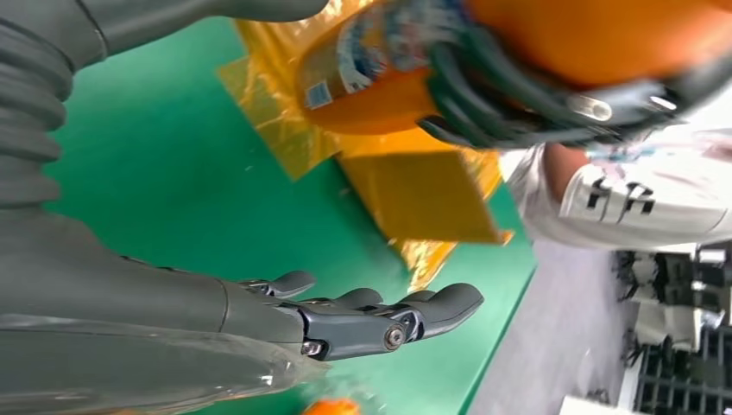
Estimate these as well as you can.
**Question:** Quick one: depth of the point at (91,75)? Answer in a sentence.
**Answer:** The distance from the camera to the point at (91,75) is 9.5 inches.

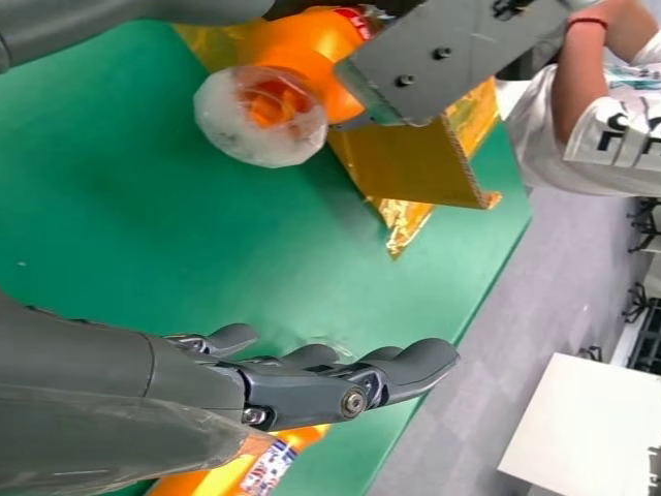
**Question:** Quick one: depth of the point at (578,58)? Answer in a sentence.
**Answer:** The distance from the camera to the point at (578,58) is 32.1 inches.

